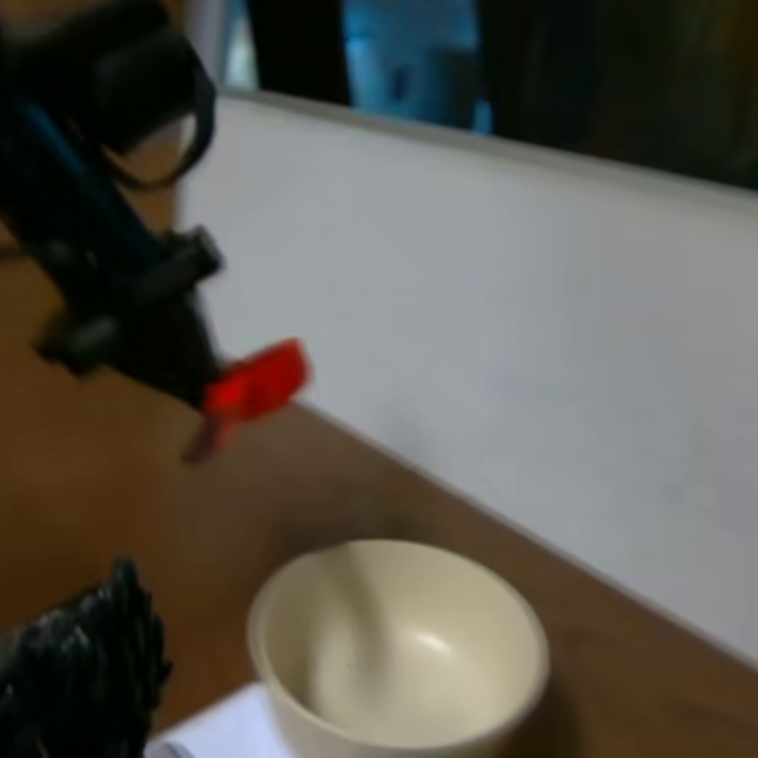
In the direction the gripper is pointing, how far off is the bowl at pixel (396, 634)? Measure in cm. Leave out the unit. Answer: 27.6
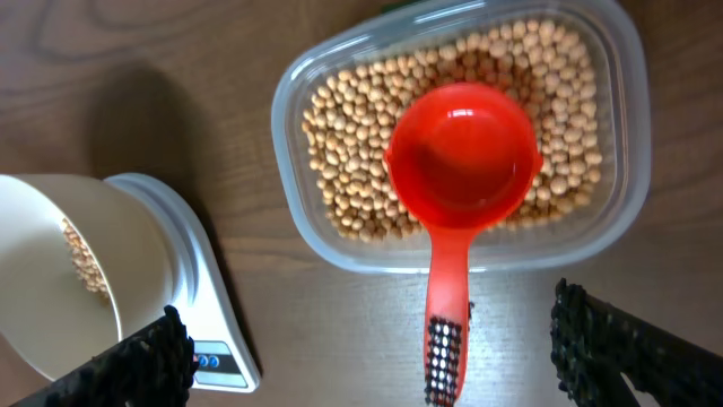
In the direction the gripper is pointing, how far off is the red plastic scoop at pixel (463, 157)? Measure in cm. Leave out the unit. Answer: 9.3
